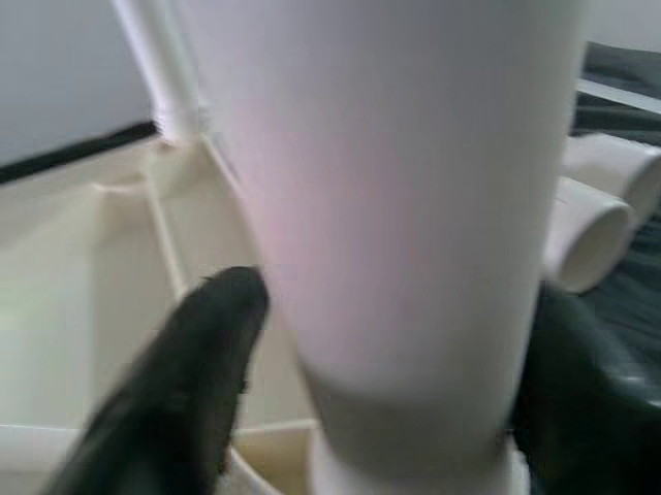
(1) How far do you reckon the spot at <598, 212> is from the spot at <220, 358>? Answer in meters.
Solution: 0.17 m
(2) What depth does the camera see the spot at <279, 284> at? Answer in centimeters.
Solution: 6 cm
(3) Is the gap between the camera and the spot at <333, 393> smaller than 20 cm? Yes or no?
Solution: yes
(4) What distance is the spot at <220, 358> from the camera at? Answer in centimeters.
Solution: 7 cm
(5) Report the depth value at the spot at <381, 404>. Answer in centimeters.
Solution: 6 cm
